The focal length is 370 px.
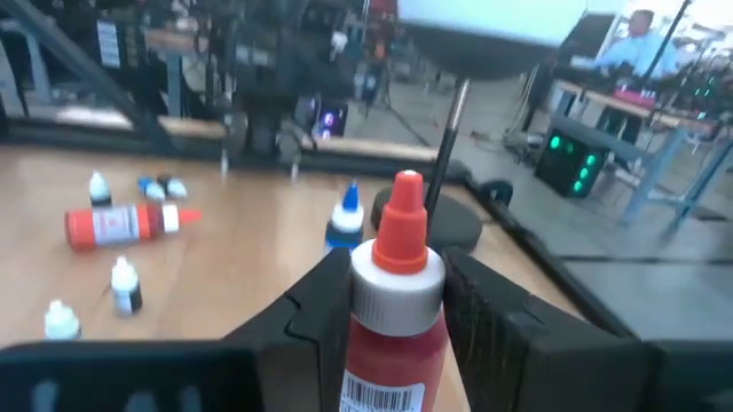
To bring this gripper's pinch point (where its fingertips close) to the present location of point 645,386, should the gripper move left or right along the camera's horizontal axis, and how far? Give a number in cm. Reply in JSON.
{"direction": "right", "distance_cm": 1.9}

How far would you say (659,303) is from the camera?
85.15 inches

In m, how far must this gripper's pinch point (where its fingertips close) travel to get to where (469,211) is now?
0.467

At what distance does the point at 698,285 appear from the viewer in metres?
2.447

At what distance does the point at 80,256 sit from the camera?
35.2cm

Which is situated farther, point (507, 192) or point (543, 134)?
point (543, 134)

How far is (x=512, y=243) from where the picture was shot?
550 mm

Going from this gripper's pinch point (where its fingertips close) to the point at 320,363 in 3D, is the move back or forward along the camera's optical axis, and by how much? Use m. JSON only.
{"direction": "back", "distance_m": 0.048}

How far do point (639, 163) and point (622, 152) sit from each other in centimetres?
16.7

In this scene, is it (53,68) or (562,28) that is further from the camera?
(53,68)

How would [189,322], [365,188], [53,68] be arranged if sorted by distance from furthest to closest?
[53,68] → [365,188] → [189,322]

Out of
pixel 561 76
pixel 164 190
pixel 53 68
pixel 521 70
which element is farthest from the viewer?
pixel 561 76

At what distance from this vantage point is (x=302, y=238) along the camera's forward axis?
0.451 m

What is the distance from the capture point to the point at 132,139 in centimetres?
56.2

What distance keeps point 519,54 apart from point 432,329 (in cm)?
38.7

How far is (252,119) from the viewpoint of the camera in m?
0.565

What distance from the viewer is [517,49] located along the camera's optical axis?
0.395m

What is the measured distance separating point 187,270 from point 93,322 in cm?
8.8

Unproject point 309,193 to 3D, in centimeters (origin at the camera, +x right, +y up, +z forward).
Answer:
(-8.5, 1.9, 55.8)

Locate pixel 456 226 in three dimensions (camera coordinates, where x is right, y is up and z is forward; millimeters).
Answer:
(121, -26, 505)

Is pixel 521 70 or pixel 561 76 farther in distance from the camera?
pixel 561 76

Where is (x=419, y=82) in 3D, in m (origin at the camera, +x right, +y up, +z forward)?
(0.529, 1.243, 3.747)

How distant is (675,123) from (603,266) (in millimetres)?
1659

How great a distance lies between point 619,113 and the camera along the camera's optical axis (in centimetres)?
340.3

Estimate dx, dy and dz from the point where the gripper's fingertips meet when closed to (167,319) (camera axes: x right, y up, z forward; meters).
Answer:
(-0.177, -0.076, 0.200)

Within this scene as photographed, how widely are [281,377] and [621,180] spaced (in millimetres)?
4269

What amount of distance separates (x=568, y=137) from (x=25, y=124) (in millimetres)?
3697
